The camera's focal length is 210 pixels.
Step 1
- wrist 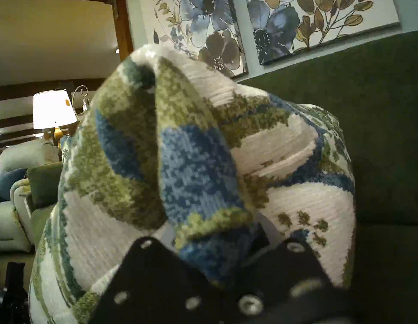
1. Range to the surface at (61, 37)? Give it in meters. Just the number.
2.433
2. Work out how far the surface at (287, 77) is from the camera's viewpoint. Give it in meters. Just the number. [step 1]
0.568
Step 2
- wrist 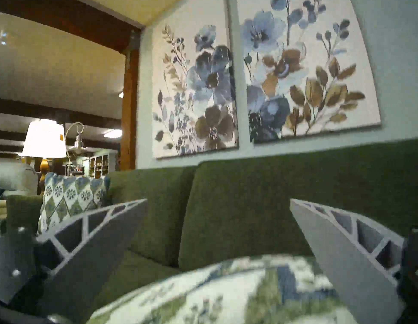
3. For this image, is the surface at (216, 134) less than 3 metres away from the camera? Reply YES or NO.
YES
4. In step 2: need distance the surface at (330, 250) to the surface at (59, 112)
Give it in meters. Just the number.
5.315
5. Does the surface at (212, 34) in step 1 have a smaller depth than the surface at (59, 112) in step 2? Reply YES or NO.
YES
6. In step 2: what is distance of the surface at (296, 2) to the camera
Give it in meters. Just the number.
0.919
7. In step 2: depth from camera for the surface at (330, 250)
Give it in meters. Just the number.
0.077
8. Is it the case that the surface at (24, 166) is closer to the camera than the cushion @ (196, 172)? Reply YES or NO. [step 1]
NO
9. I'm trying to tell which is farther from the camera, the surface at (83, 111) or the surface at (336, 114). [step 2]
surface at (83, 111)
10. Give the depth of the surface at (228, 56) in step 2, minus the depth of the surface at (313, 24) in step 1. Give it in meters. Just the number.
0.470
